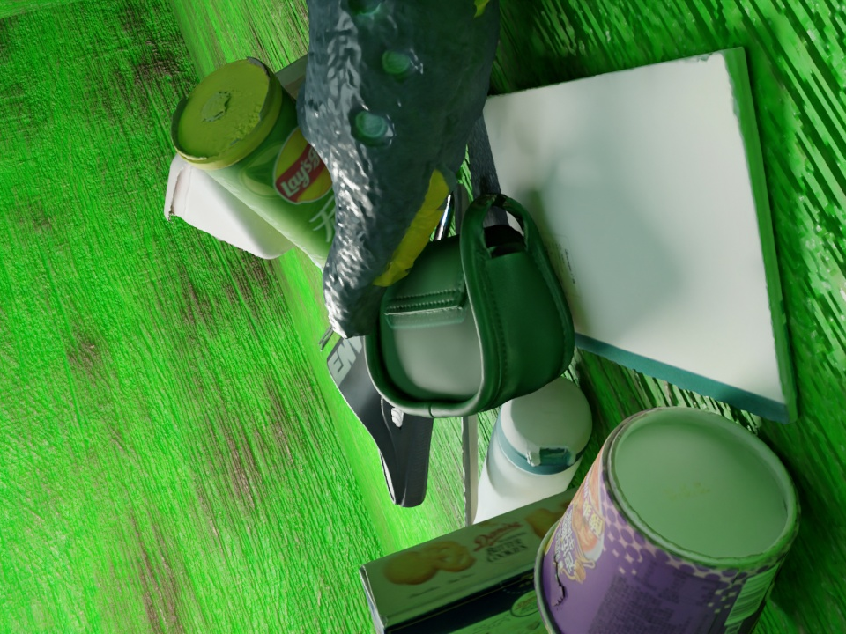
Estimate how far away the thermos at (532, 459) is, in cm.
60.5
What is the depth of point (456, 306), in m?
0.45
